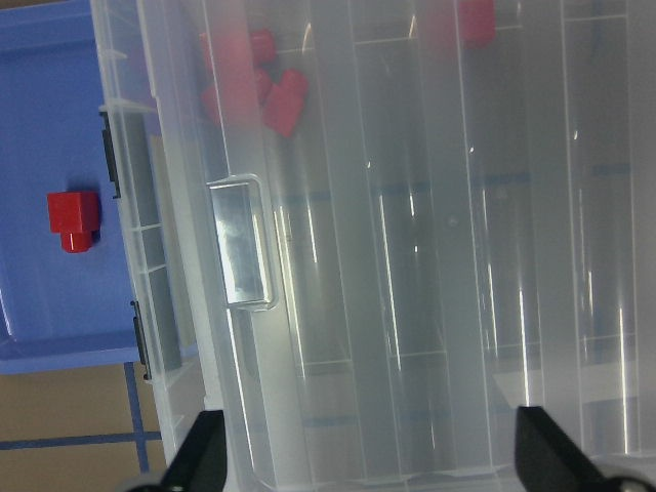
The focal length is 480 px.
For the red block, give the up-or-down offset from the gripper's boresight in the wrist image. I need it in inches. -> 2.1 inches up
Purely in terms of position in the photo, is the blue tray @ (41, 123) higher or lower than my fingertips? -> higher
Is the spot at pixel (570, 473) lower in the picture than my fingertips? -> yes
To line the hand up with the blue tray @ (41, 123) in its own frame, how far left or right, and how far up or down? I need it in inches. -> 11.4 inches left, 5.6 inches up
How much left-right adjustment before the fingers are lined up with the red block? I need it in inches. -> 9.8 inches left
